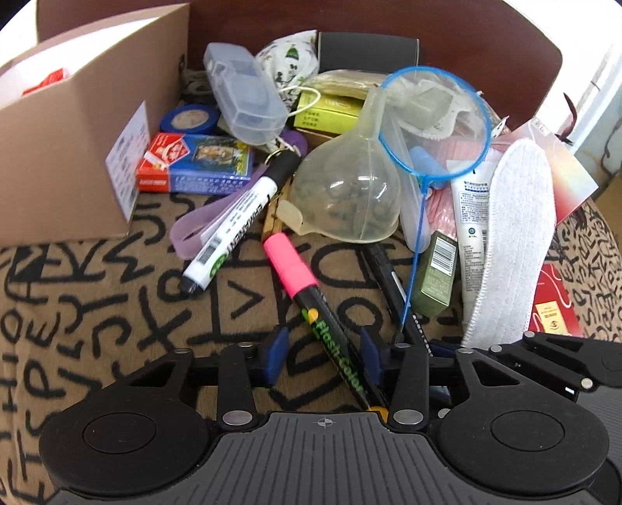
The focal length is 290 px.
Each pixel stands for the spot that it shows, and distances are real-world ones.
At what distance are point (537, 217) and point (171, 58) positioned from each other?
0.367 meters

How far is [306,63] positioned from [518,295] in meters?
0.268

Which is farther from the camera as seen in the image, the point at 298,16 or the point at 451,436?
the point at 298,16

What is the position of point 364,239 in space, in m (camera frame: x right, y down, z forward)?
(0.029, -0.017, 0.198)

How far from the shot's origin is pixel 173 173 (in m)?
0.182

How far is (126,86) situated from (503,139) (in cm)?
30.6

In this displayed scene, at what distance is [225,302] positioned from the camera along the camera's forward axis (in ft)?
0.544

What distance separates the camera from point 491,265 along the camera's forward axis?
7.01 inches

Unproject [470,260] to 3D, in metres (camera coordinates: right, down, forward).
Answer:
(0.106, -0.003, 0.189)

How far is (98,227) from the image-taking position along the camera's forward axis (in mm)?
153

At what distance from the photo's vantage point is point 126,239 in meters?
0.169

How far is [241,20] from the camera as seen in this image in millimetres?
249

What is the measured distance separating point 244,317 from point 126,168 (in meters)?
0.129

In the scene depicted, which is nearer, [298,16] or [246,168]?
[246,168]

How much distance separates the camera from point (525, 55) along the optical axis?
308 mm

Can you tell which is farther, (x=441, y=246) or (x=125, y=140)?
(x=441, y=246)

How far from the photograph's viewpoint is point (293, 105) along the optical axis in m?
0.225

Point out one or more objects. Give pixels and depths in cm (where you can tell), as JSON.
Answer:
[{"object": "tabletop", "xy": [97, 279], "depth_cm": 14.9}, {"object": "open cardboard box", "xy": [77, 127]}, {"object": "pink-capped marker", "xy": [311, 306], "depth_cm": 16.4}, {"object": "clear funnel", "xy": [346, 198]}]
